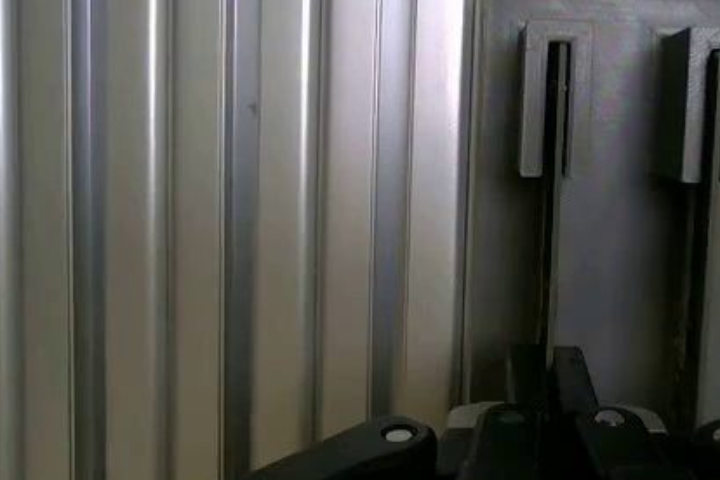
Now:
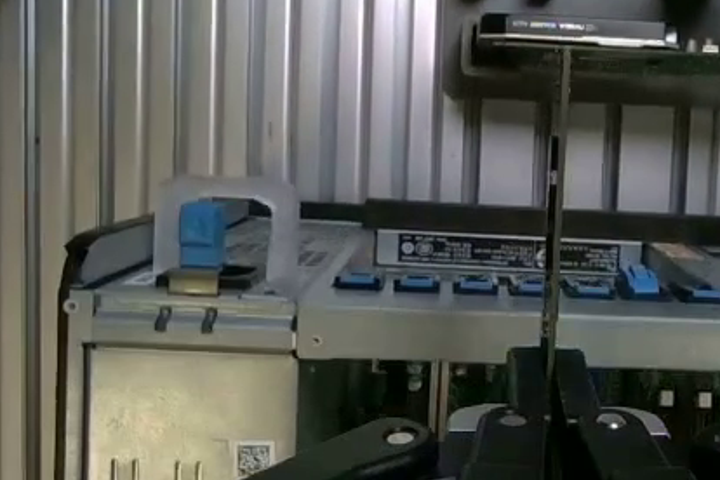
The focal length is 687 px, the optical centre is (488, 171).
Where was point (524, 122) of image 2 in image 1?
out of view
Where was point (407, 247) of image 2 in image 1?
out of view
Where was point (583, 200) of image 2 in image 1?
out of view
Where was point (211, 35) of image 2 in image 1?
out of view
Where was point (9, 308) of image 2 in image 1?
out of view
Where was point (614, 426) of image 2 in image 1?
on the gripper
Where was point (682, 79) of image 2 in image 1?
out of view
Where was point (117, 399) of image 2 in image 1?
out of view
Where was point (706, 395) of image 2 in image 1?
out of view
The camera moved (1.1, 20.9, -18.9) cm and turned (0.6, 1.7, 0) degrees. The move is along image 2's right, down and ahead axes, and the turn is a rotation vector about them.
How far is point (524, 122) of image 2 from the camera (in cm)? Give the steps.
In image 1: out of view, so can't triangulate
Depth ≈ 38.4 cm
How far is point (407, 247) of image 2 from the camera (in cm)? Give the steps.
In image 1: out of view, so can't triangulate
Depth ≈ 36.7 cm
